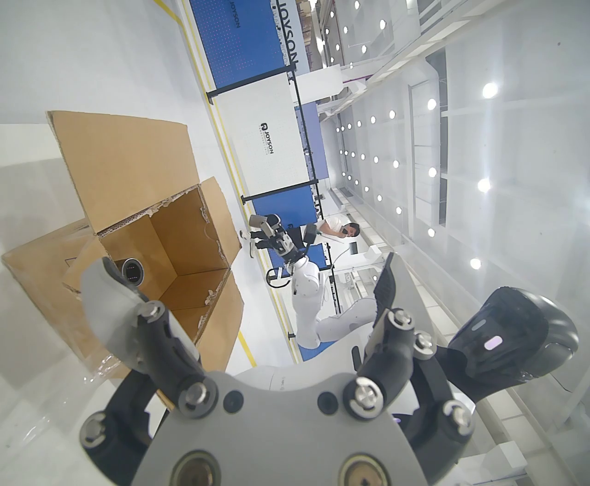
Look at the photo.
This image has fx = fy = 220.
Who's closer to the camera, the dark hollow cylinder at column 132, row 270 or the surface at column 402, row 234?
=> the dark hollow cylinder at column 132, row 270
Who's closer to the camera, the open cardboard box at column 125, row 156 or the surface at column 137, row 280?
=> the open cardboard box at column 125, row 156
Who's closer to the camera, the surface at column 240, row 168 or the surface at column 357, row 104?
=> the surface at column 240, row 168
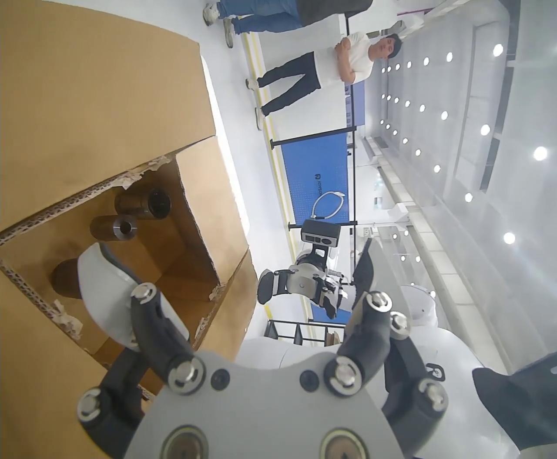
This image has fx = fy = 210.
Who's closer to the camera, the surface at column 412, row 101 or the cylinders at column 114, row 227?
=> the cylinders at column 114, row 227
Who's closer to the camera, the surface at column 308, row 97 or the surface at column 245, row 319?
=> the surface at column 245, row 319
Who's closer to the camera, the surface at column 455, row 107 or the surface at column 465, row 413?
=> the surface at column 465, row 413
